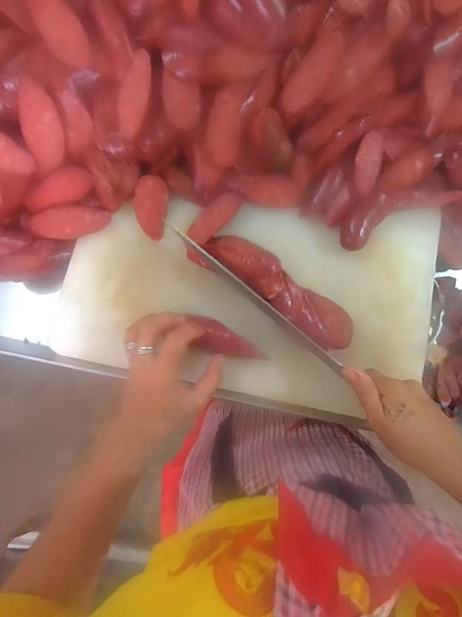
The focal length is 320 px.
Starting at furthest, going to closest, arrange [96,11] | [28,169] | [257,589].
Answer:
[28,169], [96,11], [257,589]

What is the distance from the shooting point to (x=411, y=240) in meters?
0.384

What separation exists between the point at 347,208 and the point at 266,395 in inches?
9.55

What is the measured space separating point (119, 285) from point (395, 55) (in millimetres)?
393

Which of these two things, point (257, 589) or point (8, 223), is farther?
point (8, 223)

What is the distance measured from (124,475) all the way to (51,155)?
0.335m

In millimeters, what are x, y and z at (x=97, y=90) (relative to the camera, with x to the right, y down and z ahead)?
(-135, -223, 314)

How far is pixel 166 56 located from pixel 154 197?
13.8 centimetres

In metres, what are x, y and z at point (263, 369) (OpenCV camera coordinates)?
(0.040, 0.070, 0.378)

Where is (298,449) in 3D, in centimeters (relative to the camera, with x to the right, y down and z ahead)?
(7.9, 16.0, 37.3)

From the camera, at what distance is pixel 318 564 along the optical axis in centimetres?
20.7

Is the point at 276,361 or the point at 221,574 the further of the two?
the point at 276,361

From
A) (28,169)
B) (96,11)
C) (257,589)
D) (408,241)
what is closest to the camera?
(257,589)

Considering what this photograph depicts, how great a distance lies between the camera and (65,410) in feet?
3.919

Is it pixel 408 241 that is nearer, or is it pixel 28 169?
pixel 28 169

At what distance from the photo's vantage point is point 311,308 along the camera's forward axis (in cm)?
35.1

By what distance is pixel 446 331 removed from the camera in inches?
15.80

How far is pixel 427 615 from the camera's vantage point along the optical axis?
0.592ft

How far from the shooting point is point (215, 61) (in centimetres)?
30.2

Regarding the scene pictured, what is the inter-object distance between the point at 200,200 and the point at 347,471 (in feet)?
1.116

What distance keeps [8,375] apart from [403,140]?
1.343m

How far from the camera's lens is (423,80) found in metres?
0.324

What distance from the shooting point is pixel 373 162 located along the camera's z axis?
14.50 inches
